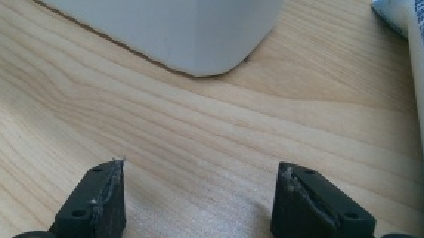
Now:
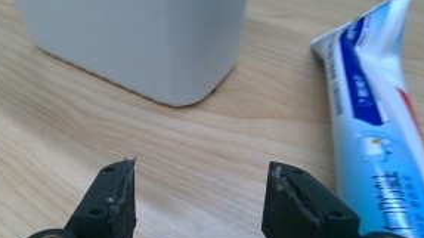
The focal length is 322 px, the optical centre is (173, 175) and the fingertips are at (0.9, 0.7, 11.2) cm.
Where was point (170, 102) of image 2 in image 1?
[189, 71]
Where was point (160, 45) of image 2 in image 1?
out of view
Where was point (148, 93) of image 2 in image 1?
[160, 57]
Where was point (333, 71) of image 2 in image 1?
out of view
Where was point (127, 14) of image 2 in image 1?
out of view
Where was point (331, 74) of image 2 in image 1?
out of view
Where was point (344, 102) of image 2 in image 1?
out of view
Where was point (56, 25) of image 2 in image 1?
out of view
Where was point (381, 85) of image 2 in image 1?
out of view
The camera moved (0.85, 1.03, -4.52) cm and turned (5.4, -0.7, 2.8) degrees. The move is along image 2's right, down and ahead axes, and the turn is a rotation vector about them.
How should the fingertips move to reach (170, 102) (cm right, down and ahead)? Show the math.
Match in image 1: (189, 71)
Lens distortion: small
Without the rotation = (189, 71) rotated by (-5.4, 0.7, -2.8) degrees = (188, 103)
Disparity in x = 188 - 170 = 18 px
Pixels from centre = 188 - 173 = 15 px
Depth = (focal length * move right - pixels from centre * move ahead) / disparity = (322 * 0.85 - 15 * (-4.52)) / 18 = (273.7 - (-67.8)) / 18 = 341.5 / 18 = 19.0 cm
Right of the camera = (x - centre x) * depth / focal length = (170 - 173) * 19.0 / 322 = -0.2 cm
Down from the camera = (y - centre y) * depth / focal length = (102 - 175) * 19.0 / 322 = -4.3 cm
Offset = (right, down, depth) - fingertips = (-0.2, -4.3, 19.0) - (0.9, 0.7, 11.2) = (-1.1, -5.0, 7.8) cm
Between the fingers? no
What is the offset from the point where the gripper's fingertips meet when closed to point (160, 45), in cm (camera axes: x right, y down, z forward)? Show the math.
Match in image 1: out of view, so can't triangulate
Estimated depth ≈ 15.5 cm
Right of the camera = (x - centre x) * depth / focal length = (160 - 173) * 15.5 / 322 = -0.6 cm
Down from the camera = (y - centre y) * depth / focal length = (45 - 175) * 15.5 / 322 = -6.3 cm
Offset = (right, down, depth) - fingertips = (-0.6, -6.3, 15.5) - (0.9, 0.7, 11.2) = (-1.5, -7.0, 4.3) cm
Between the fingers? no
